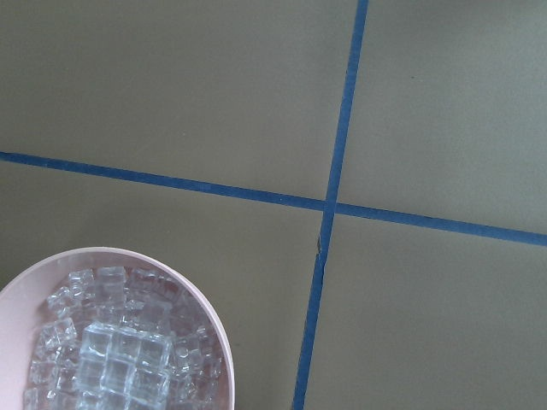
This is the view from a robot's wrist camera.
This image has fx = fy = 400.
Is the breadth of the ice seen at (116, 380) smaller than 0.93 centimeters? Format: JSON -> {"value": false}
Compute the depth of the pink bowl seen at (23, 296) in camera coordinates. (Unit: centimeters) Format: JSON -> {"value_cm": 31.0}
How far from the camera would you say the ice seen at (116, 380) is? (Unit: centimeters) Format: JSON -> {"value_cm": 31.5}
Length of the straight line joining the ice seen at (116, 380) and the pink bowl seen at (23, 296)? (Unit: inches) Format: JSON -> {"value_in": 3.9}
